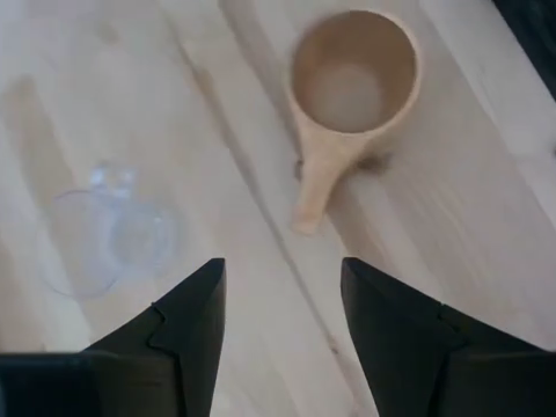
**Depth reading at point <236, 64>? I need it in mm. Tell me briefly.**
It's about 316 millimetres away.

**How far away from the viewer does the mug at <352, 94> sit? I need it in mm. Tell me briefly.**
302 millimetres.

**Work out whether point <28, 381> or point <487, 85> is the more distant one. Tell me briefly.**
Point <487, 85>, I'd say.

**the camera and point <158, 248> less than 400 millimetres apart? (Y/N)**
Y.

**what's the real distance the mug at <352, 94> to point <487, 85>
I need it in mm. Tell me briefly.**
98 millimetres

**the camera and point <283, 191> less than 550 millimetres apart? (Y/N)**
Y.

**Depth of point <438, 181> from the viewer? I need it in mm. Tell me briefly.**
Around 293 millimetres.

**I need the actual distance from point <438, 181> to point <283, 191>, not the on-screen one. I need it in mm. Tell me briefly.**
That's roughly 118 millimetres.

